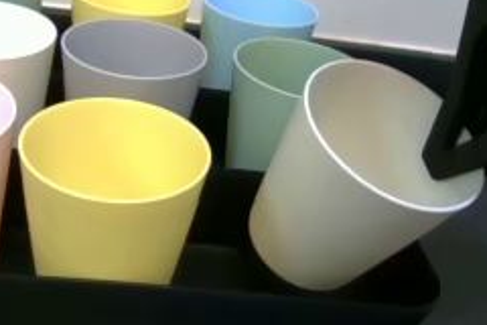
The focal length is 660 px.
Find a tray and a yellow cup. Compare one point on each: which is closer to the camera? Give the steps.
Tray: at (228, 309), depth ≈ 27.7 cm
Yellow cup: at (116, 157), depth ≈ 30.9 cm
Comparison: 27.7 < 30.9
Closer to the camera: tray
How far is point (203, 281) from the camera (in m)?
0.33
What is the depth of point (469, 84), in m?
0.23
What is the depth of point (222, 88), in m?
0.46
